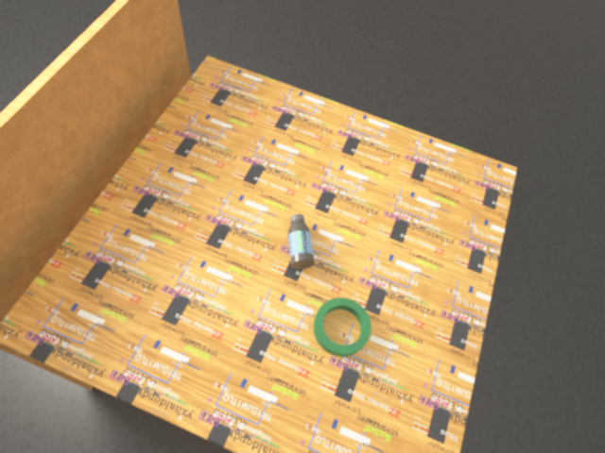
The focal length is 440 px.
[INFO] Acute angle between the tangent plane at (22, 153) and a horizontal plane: 90 deg
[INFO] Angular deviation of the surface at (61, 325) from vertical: 90 deg
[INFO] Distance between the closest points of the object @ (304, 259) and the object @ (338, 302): 8.0 cm
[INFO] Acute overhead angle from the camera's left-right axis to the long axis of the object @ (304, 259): 84 deg
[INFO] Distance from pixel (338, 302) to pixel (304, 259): 10.7 cm
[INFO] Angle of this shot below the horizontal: 61 deg
